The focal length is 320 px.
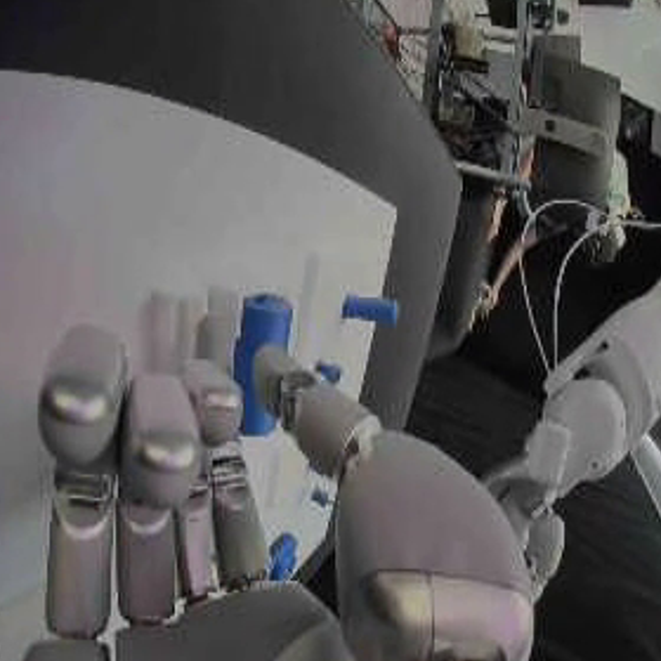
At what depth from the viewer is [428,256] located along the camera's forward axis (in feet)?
1.67

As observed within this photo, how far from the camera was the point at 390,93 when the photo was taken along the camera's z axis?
0.27 meters

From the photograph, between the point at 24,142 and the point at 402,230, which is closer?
the point at 24,142

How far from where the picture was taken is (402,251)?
0.39 metres

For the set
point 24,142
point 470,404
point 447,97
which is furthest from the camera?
point 470,404

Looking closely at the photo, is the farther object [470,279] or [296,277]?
[470,279]

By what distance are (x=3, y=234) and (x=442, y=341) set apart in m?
1.50

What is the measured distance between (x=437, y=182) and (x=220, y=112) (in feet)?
1.32

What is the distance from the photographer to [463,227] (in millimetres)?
1291

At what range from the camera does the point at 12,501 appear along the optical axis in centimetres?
7.3

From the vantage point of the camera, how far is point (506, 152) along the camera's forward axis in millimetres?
1088

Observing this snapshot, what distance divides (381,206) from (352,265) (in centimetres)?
6.3

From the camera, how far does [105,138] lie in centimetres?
8.6

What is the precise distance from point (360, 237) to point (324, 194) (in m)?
0.07

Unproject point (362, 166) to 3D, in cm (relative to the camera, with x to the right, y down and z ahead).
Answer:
(2.8, -10.8, 25.5)

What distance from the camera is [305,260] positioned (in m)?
0.21

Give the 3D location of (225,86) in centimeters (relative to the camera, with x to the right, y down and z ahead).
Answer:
(-4.4, -9.3, 13.0)
